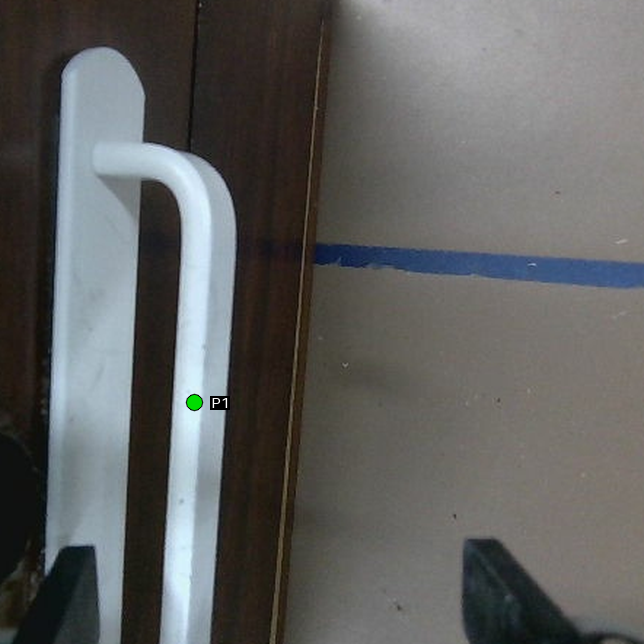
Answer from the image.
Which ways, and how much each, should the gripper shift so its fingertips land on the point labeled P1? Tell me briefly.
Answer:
You'd move 0.8 inches left, 1.6 inches up and 0.2 inches back.
